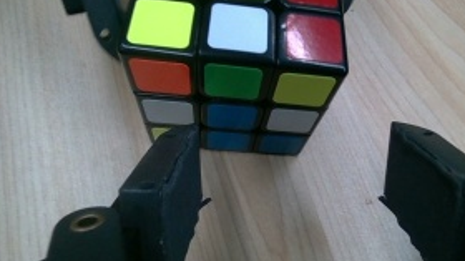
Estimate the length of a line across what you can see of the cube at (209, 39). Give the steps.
True size ≈ 4.6 cm
Edge pixels: (123, 39), (344, 39)
Size in the image = 344 - 123 = 221 px
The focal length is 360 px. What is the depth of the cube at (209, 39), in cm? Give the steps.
Distance from the camera = focal length * true size / size in the image = 360 * 4.6 / 221 = 7.5 cm
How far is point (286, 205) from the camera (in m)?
0.129
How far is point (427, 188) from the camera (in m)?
0.077
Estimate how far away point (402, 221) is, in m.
0.089
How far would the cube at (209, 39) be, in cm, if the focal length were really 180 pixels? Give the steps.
Distance from the camera = focal length * true size / size in the image = 180 * 4.6 / 221 = 3.7 cm
